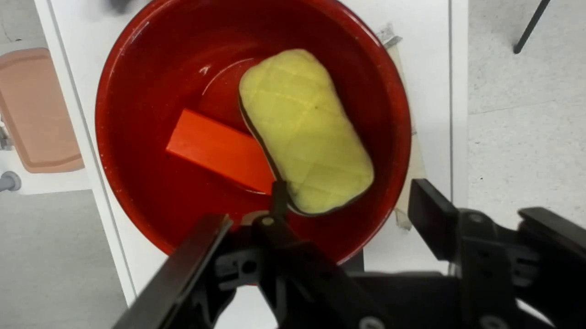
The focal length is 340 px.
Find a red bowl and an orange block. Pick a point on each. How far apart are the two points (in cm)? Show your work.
Red bowl: pixel (192, 42), depth ≈ 18.6 cm
Orange block: pixel (206, 142), depth ≈ 20.1 cm
Difference across the image ≈ 5.5 cm
Depth difference = 20.1 - 18.6 = 1.5 cm
Straight-line distance = sqrt(difference across the image^2 + depth difference^2) = sqrt(5.5^2 + 1.5^2) = 5.7 cm
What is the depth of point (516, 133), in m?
0.975
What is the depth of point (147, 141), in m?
0.202
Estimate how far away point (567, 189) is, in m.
0.999
